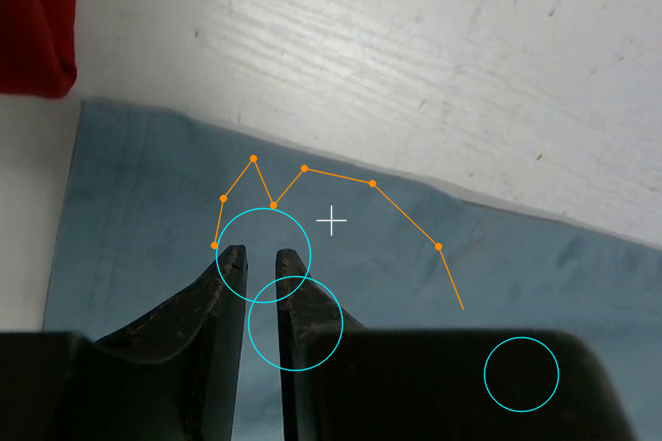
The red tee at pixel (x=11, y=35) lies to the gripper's left.
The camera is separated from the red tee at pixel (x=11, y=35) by 12.6 cm.
